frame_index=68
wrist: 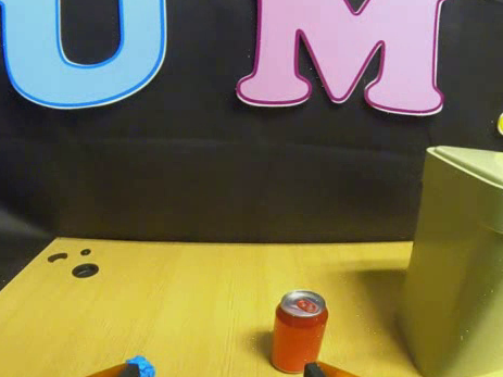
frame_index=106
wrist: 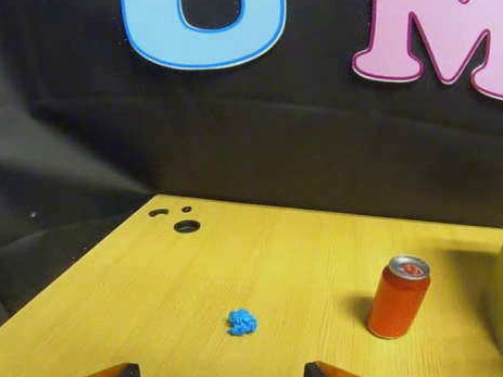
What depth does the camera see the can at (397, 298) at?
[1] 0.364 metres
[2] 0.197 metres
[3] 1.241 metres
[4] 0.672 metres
1
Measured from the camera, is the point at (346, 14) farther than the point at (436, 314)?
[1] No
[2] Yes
2
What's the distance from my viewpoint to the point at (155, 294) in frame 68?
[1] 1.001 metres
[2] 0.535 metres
2
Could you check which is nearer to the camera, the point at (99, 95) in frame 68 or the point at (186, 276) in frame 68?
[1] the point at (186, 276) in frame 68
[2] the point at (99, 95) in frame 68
2
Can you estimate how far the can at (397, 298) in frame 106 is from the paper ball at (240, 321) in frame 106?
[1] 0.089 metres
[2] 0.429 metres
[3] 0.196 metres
3
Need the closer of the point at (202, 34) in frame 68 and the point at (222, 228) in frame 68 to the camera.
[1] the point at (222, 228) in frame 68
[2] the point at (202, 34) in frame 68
2
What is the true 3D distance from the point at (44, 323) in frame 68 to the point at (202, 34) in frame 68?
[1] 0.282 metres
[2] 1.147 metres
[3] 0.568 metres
3
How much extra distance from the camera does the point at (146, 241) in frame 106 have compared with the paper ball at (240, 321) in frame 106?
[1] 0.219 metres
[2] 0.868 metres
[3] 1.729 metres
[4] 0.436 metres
1
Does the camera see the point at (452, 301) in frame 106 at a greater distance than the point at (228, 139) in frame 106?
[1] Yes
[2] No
2
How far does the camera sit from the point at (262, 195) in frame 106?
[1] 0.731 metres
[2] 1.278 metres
1
